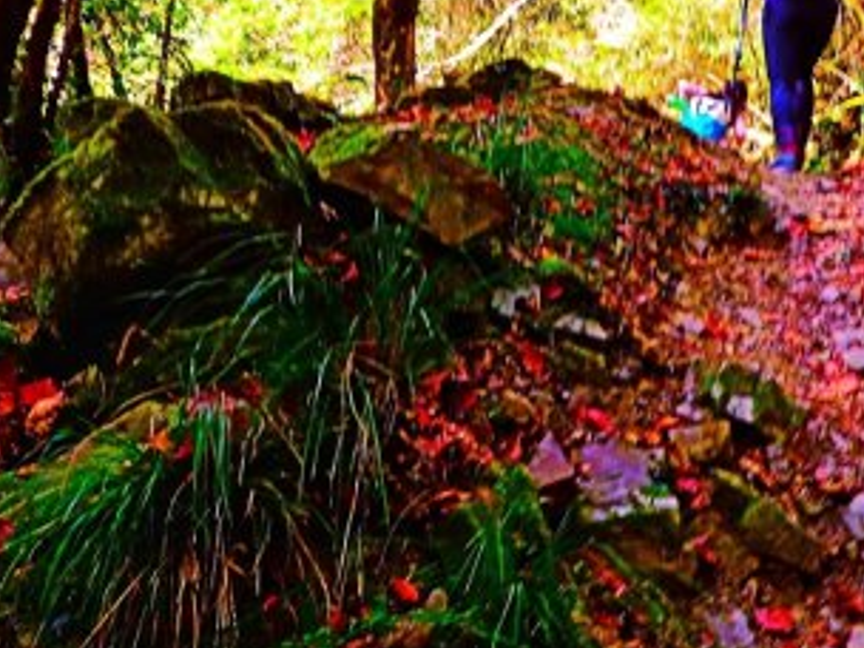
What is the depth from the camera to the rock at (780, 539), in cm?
366.0
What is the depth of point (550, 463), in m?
3.604
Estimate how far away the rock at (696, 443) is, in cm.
399.6
